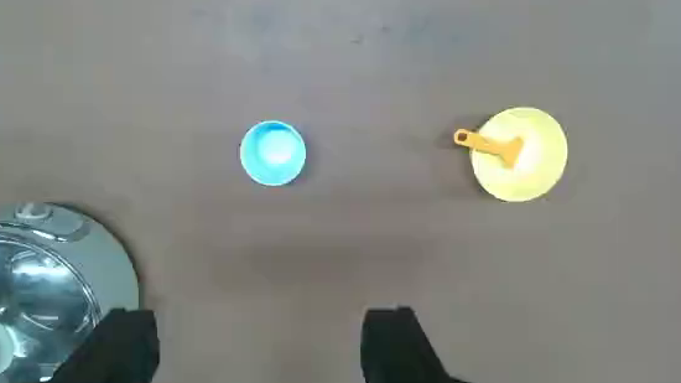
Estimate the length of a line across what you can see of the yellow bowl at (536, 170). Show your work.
Physical size ≈ 11.8 cm
Edge pixels: (518, 108), (518, 201)
Apparent size = 201 - 108 = 93 px
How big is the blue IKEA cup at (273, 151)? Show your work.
Physical size ≈ 7.9 cm
Edge pixels: (273, 120), (273, 185)
Apparent size = 185 - 120 = 65 px
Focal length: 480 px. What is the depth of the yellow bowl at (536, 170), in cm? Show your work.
Distance = focal length · physical size / apparent size = 480 · 11.8 / 93 = 60.9 cm
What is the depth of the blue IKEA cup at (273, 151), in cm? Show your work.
Distance = focal length · physical size / apparent size = 480 · 7.9 / 65 = 58.3 cm
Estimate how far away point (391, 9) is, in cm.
61.2
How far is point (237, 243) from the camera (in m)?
0.67
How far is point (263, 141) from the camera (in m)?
0.63
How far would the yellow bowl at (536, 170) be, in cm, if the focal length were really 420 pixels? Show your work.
Distance = focal length · physical size / apparent size = 420 · 11.8 / 93 = 53.3 cm
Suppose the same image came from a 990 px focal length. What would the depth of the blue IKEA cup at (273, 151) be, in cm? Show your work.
Distance = focal length · physical size / apparent size = 990 · 7.9 / 65 = 120.3 cm
